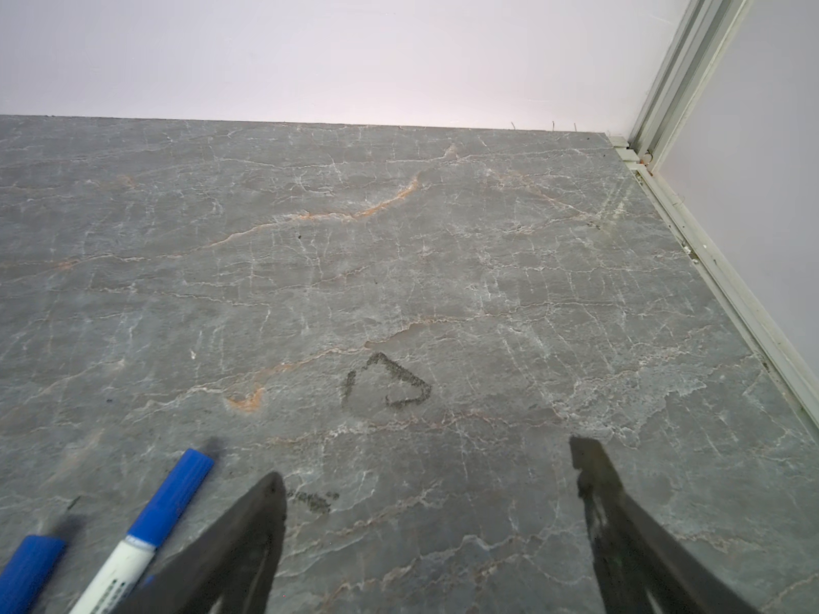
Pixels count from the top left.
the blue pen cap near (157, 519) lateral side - left
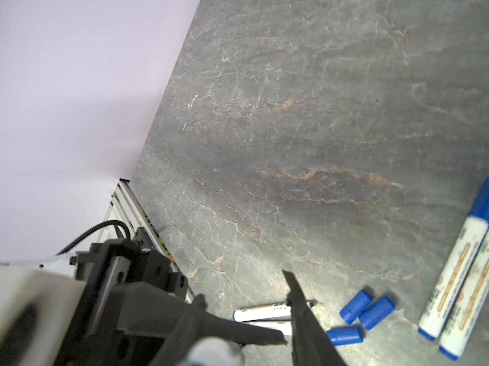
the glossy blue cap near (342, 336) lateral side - right
